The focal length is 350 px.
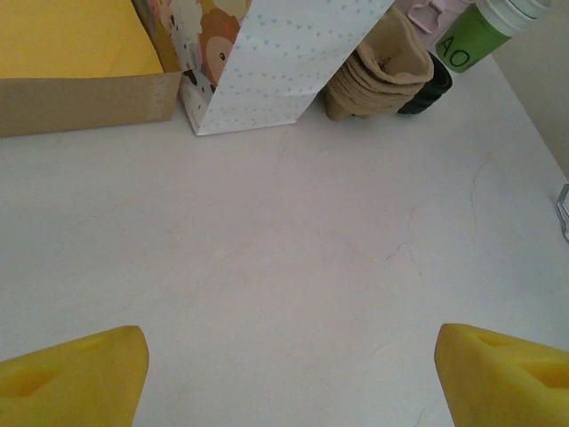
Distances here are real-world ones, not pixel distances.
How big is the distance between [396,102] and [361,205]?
0.111m

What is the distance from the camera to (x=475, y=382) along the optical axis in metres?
0.075

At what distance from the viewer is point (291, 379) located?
26.0 cm

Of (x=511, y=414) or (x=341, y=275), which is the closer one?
(x=511, y=414)

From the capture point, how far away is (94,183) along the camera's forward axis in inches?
10.03

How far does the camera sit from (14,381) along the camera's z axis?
0.069 meters

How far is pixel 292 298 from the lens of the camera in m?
0.287

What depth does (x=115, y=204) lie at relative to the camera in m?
0.255

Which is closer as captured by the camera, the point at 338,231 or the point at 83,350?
the point at 83,350

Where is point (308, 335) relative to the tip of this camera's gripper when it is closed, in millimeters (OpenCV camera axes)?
(18, 64, 186)

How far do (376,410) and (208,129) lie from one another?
27.3 cm

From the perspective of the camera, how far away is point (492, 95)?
0.609 meters

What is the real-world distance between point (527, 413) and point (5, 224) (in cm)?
27.4

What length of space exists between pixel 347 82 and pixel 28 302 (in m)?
0.305

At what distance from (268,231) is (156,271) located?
97 mm

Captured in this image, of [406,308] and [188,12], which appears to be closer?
[188,12]

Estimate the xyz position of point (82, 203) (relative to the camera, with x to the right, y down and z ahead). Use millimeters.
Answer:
(-144, -7, 246)

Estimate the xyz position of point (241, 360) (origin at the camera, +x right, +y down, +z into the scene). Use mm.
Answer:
(-31, 106, 250)

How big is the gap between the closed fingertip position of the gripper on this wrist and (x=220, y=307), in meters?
0.176

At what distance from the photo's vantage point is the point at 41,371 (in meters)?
0.071

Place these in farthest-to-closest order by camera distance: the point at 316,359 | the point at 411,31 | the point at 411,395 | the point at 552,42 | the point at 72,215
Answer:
1. the point at 552,42
2. the point at 411,31
3. the point at 411,395
4. the point at 316,359
5. the point at 72,215

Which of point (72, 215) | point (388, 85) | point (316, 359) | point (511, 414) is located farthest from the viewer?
point (388, 85)

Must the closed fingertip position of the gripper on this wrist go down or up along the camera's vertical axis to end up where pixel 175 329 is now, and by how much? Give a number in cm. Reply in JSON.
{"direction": "down", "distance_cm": 4.5}

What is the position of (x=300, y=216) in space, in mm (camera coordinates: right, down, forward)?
(14, 3, 323)

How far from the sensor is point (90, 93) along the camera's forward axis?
0.768 ft

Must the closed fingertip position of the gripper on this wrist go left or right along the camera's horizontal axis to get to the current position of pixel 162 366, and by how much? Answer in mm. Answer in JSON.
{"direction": "left", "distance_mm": 82}

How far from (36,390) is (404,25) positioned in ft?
1.382
